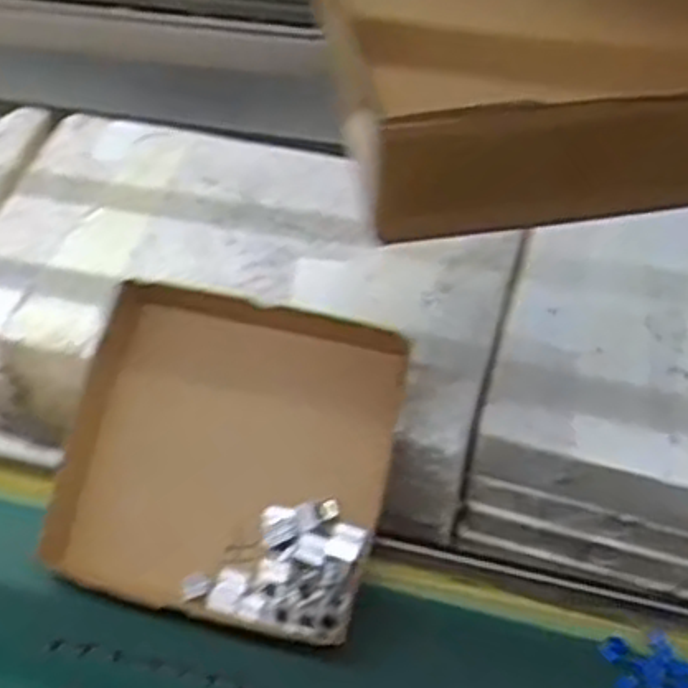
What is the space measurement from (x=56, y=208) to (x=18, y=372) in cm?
16.8

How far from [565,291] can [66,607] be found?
18.23 inches

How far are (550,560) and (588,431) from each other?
13.1 centimetres

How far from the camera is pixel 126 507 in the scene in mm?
767

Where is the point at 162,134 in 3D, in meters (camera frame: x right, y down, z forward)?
(-0.179, -0.204, 0.973)

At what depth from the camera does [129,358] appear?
772 millimetres

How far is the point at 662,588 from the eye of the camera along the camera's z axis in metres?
0.836

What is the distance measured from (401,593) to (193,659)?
159 millimetres

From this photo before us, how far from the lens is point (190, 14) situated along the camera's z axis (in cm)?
138.4

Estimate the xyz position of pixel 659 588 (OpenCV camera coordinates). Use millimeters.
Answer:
(248, 196, 839)

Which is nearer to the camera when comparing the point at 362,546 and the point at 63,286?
the point at 362,546

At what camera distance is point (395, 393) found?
0.750m

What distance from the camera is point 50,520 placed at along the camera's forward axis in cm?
71.8

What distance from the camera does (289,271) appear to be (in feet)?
2.804

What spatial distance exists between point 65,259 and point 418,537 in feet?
1.273

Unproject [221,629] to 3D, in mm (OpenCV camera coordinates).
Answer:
(-86, 199, 691)

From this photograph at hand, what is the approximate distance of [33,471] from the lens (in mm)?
777

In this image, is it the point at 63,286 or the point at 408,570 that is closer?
the point at 408,570

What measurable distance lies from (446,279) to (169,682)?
0.391 meters

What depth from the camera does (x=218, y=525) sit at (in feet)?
2.537
